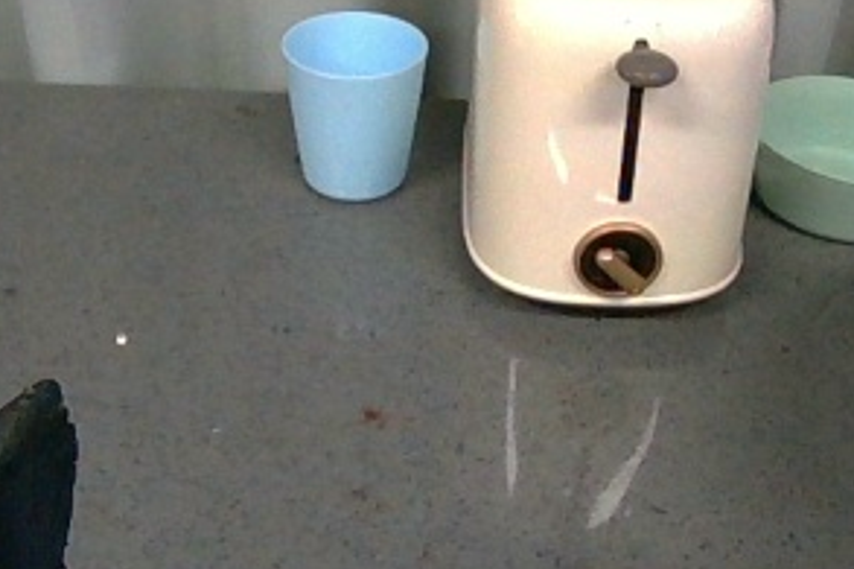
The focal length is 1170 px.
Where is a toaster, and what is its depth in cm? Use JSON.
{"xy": [616, 68], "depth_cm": 47.9}
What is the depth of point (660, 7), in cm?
48.5
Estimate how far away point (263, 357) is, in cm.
53.5
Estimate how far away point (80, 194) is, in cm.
64.7
